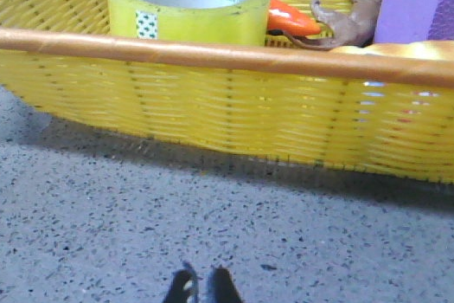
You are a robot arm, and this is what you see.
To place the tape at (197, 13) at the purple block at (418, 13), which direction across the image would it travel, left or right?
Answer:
right
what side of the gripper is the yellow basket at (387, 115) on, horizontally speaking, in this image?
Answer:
right
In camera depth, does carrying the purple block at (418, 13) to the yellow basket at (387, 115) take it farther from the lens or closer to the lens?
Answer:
closer
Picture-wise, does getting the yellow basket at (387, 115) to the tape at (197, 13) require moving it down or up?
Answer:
up
